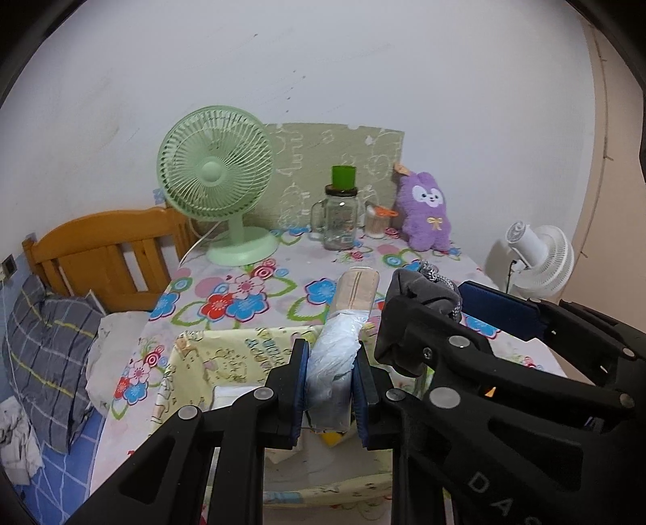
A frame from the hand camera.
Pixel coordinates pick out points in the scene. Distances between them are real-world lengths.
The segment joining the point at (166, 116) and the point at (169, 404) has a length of 0.65 m.
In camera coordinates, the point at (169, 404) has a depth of 0.16 m.
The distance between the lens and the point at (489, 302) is 0.11 m.
